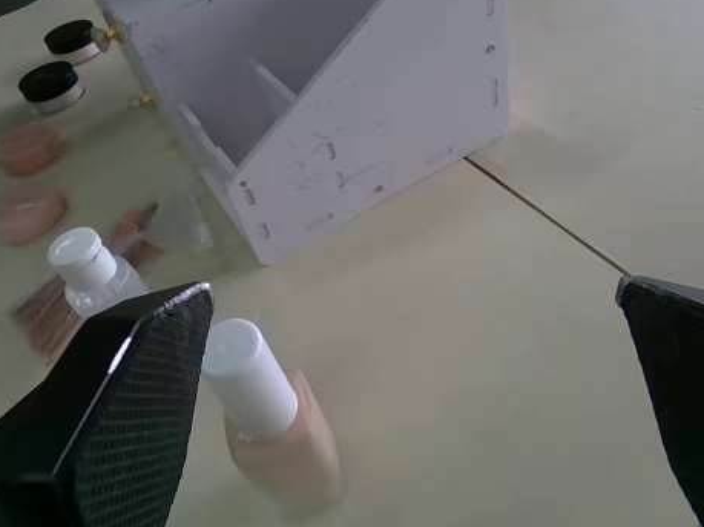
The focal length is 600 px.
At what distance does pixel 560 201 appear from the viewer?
355 mm

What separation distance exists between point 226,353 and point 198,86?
255 mm

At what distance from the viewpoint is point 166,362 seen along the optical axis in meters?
0.081

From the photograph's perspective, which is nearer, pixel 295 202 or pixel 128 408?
pixel 128 408

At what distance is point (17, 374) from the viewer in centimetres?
34.5

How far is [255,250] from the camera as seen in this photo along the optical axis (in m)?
0.356

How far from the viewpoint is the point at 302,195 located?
349mm

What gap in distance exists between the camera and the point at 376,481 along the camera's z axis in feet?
0.861

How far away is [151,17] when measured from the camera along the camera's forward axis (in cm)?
35.7

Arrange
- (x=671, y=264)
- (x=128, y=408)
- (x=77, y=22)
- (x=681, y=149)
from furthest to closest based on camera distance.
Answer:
(x=77, y=22) → (x=681, y=149) → (x=671, y=264) → (x=128, y=408)

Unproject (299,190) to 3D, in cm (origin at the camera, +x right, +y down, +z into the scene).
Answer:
(-3.0, -4.2, 34.5)

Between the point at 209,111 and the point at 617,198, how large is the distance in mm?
267

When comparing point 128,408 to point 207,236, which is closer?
point 128,408

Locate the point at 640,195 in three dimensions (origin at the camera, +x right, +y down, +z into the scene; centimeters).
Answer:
(16.7, -3.9, 34.4)

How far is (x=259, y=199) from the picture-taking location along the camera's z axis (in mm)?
336

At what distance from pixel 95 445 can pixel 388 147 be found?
31.4 cm

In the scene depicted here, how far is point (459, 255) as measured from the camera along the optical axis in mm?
345

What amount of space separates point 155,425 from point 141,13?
347 millimetres

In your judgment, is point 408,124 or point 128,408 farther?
point 408,124

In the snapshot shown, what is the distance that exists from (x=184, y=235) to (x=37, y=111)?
0.265 m

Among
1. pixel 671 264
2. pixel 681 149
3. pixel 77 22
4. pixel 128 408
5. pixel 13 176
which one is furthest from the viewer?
pixel 77 22

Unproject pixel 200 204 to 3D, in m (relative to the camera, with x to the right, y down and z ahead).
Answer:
(-0.106, -0.041, 0.422)

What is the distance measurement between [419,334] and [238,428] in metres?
0.123
